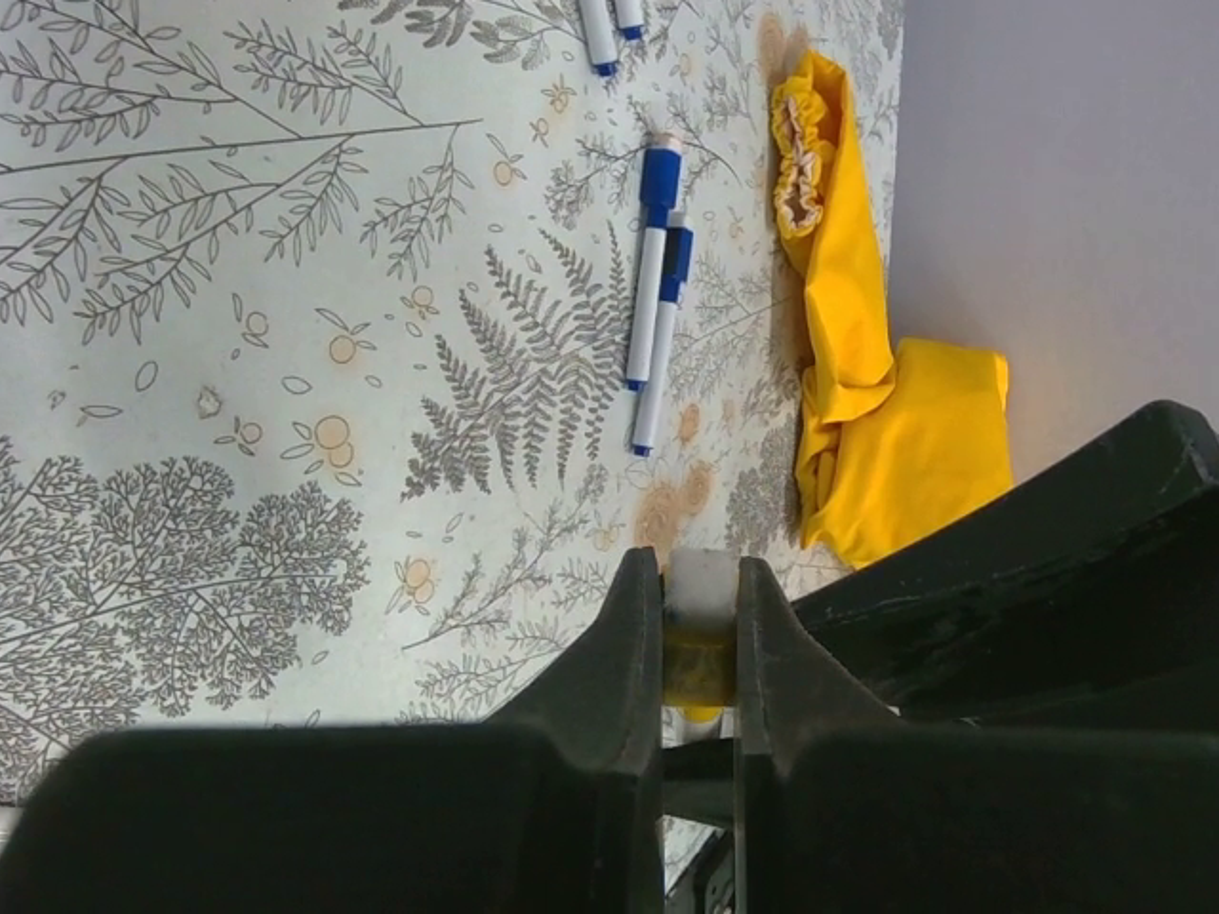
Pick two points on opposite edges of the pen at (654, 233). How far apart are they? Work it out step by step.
Physical size ~ 11.2 cm
Endpoints: (637, 390), (665, 134)
Size in the image = sqrt((665 - 637)**2 + (390 - 134)**2) = 258 px
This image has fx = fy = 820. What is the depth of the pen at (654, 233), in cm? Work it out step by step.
Distance = focal length * physical size / size in the image = 820 * 11.2 / 258 = 35.6 cm
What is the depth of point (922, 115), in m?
0.70
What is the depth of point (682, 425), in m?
0.42
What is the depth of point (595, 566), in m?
0.37
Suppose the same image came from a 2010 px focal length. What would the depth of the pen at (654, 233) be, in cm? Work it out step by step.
Distance = focal length * physical size / size in the image = 2010 * 11.2 / 258 = 87.3 cm
